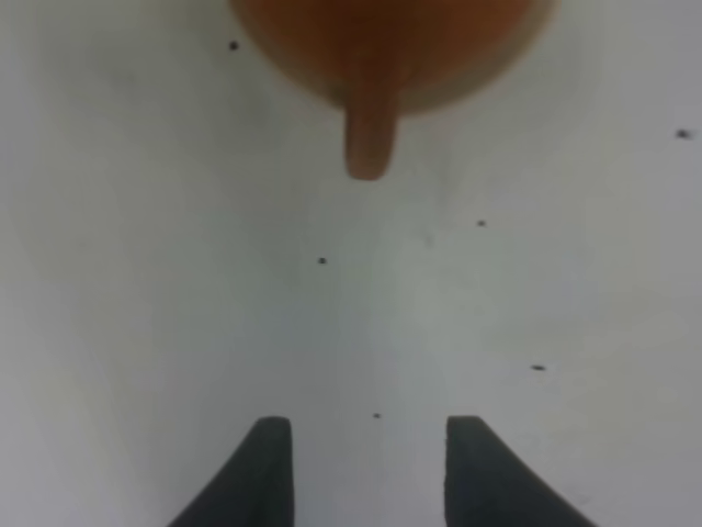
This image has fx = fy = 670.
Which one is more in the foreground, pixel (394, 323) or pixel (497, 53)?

pixel (497, 53)

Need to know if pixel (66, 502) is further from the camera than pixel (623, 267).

Yep

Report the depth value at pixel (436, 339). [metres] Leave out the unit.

0.253

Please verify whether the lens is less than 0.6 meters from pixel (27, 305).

Yep

